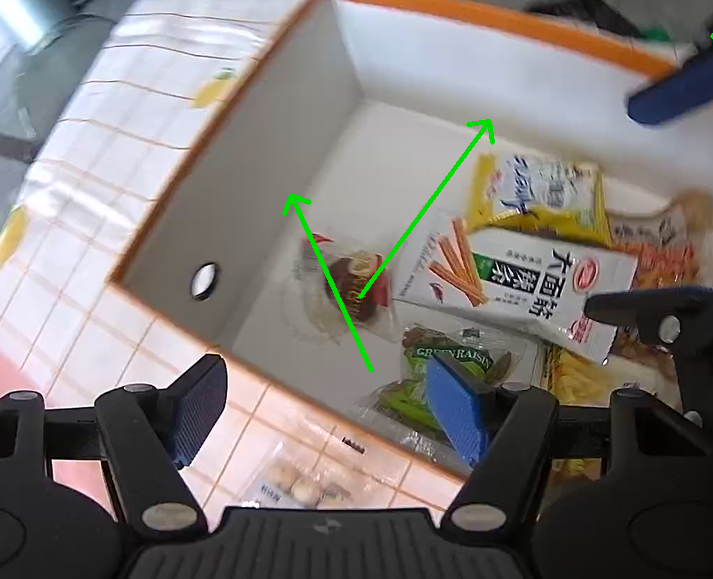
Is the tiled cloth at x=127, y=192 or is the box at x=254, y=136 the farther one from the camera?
tiled cloth

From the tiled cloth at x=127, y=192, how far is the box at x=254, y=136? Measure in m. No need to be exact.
0.15

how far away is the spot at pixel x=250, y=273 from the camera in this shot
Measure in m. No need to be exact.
0.31

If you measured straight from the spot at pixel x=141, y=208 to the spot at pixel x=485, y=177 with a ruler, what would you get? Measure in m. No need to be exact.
0.24

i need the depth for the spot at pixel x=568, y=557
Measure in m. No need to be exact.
0.05

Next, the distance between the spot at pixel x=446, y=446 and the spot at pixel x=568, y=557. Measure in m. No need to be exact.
0.19

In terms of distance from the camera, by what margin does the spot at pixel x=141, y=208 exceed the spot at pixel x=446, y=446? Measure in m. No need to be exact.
0.12

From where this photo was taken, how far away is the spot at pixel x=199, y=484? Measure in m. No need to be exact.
0.28

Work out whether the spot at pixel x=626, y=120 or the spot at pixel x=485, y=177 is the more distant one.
spot at pixel x=485, y=177

